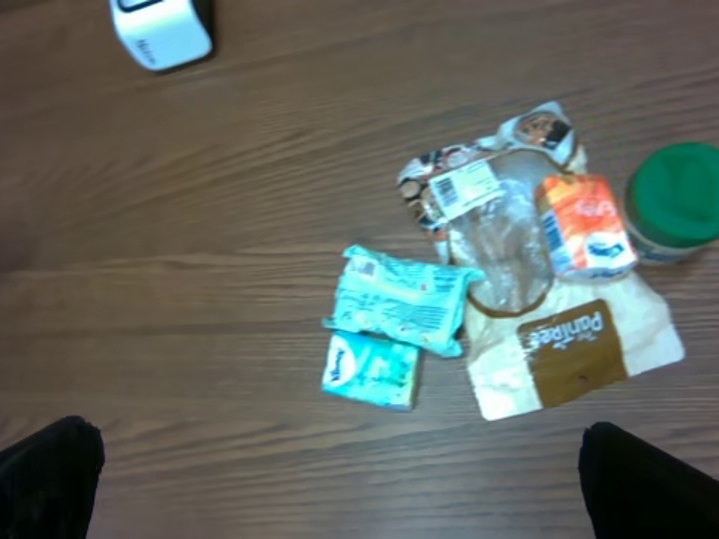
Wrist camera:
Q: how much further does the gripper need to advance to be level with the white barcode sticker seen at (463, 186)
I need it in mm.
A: 317mm.
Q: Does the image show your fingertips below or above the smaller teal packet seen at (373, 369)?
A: Below.
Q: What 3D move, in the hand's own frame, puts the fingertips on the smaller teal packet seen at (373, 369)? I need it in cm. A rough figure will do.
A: Right by 2cm, down by 17cm, forward by 25cm.
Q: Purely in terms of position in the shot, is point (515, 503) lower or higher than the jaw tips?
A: Lower.
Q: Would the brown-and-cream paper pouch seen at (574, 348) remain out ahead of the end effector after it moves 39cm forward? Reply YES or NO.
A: NO.
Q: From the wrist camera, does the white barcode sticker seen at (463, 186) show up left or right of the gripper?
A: Right.
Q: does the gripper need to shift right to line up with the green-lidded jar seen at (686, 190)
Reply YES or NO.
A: YES.
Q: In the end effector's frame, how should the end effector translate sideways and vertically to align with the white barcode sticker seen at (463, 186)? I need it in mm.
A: Right by 91mm, down by 33mm.
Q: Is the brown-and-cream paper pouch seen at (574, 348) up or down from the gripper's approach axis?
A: Down.
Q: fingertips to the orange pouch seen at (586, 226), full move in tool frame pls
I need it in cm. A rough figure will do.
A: Right by 17cm, down by 4cm, forward by 25cm.
